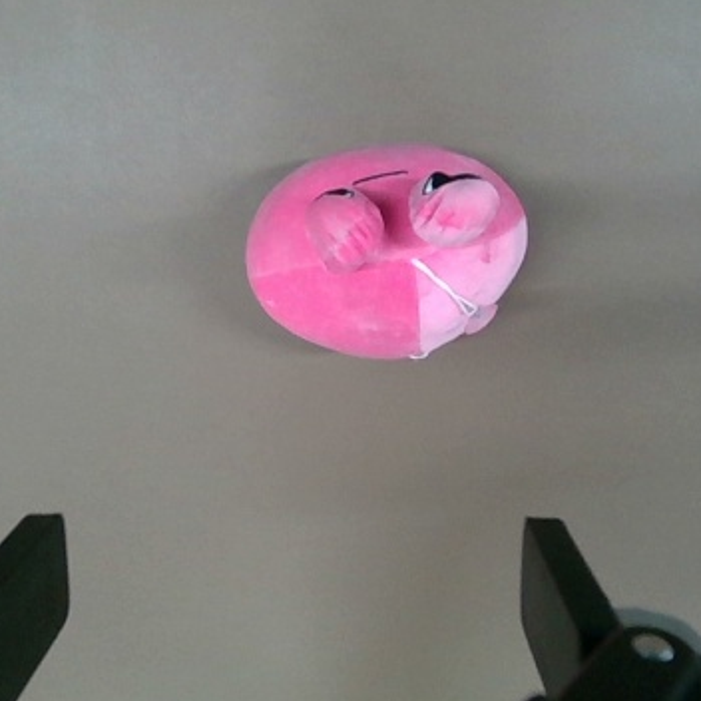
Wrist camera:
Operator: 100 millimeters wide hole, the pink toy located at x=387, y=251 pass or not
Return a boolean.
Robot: False
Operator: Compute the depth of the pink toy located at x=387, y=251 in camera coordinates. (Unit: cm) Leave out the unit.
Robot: 46.3
